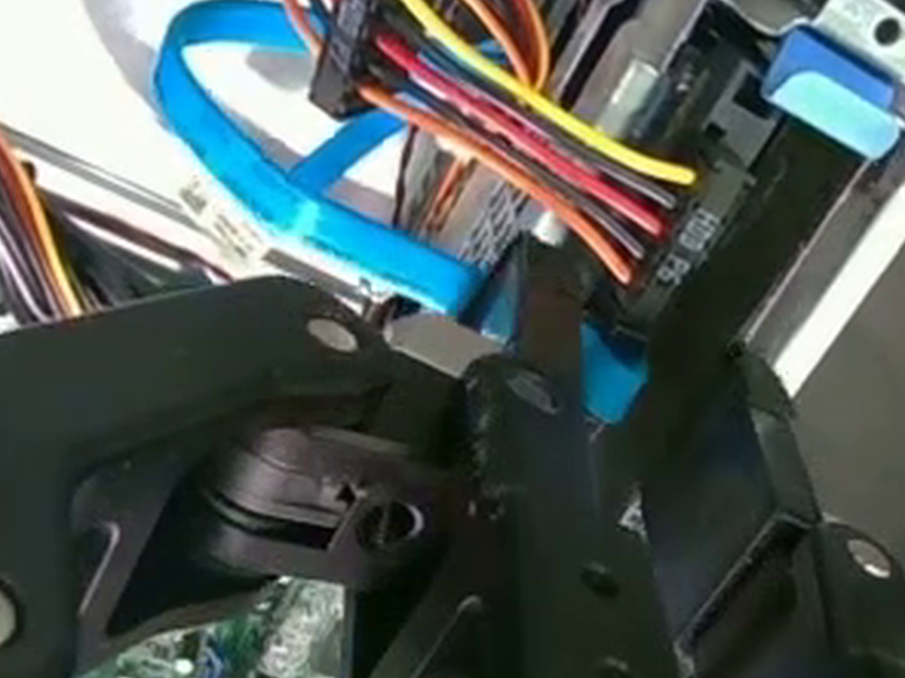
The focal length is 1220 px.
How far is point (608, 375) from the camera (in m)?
0.154
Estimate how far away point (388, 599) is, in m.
0.115
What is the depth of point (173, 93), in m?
0.160
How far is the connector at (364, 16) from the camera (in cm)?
15.8
